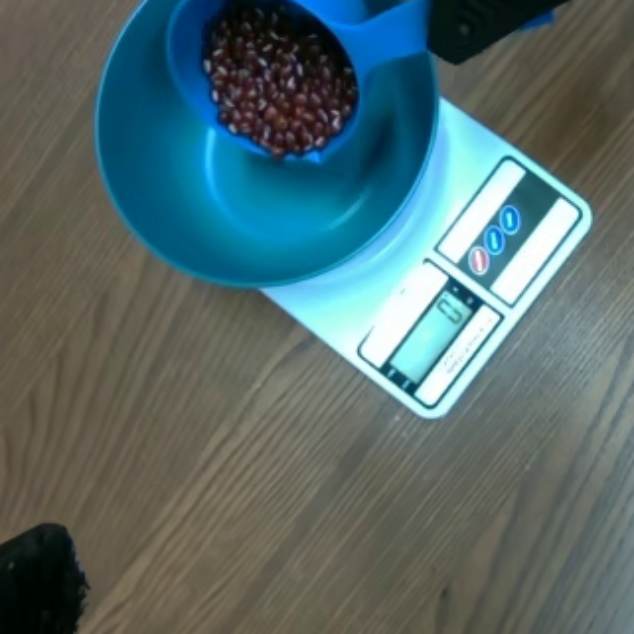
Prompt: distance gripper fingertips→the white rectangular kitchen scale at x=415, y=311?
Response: 10.8 in.

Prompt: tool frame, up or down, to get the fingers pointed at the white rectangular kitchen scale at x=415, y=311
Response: Down.

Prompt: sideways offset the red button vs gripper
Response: 1.9 in to the right.

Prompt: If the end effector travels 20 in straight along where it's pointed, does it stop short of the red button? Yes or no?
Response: No.

